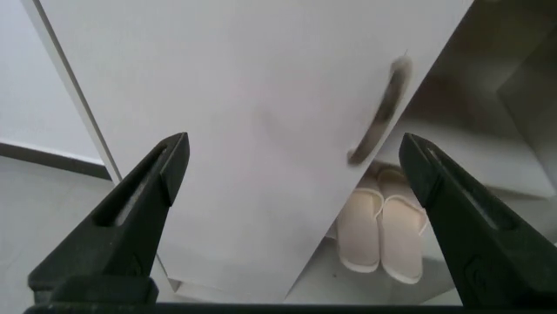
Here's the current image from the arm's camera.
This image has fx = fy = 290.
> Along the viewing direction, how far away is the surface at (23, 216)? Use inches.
31.1 in
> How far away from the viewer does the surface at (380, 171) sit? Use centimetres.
55.9 cm
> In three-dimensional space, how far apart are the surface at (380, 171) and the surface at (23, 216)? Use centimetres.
95.4 cm
